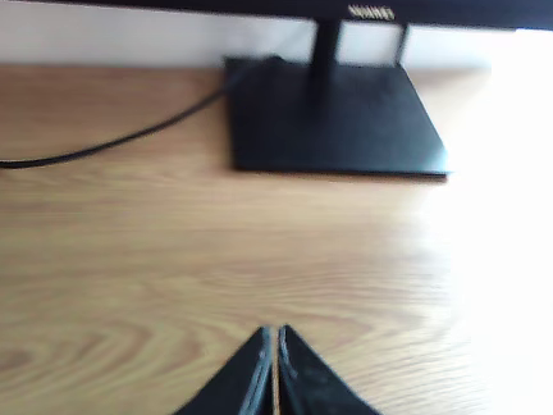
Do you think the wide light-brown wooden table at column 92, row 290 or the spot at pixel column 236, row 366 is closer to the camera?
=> spot at pixel column 236, row 366
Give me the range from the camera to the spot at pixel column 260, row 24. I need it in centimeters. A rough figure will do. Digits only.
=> 56
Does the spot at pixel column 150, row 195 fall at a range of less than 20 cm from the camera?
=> no
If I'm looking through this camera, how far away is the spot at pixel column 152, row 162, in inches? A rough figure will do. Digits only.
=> 17
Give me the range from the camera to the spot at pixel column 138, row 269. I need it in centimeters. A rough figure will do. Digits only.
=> 36
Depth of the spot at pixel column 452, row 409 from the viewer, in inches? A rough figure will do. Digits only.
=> 12
